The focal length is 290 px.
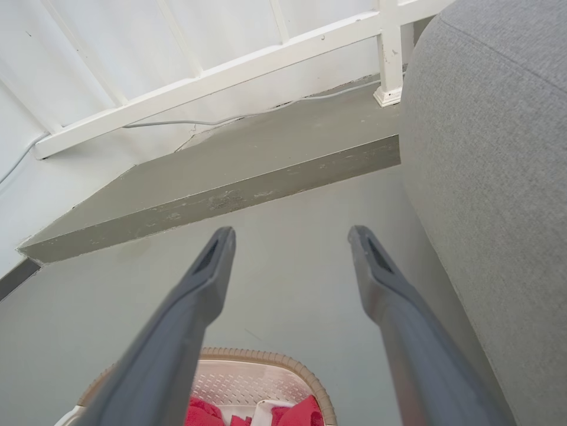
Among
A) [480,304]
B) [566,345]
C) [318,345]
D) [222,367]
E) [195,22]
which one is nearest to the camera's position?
[566,345]

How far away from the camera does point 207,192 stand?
25.00 inches

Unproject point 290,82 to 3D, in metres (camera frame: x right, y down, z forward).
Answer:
(0.022, -0.370, 0.816)

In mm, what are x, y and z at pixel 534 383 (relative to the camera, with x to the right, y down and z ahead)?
(154, 104, 171)

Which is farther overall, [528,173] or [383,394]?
[383,394]

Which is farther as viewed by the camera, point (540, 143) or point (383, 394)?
point (383, 394)

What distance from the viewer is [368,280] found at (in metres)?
0.085

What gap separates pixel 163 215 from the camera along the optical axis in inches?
26.59

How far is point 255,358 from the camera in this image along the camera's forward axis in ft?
0.936

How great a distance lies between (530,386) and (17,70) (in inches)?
37.70

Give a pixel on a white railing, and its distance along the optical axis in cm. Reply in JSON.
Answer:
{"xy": [258, 53], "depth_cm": 58.0}

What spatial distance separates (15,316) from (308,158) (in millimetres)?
794

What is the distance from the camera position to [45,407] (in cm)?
47.8

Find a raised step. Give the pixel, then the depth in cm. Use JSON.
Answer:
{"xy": [234, 171], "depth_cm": 64.9}

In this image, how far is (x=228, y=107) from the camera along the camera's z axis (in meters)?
0.850

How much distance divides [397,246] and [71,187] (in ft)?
2.731

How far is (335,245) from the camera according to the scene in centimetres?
50.9

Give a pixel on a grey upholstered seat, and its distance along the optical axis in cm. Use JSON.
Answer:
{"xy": [543, 147], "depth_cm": 14.8}

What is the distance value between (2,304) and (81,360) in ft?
1.374

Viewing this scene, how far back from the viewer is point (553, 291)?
141mm
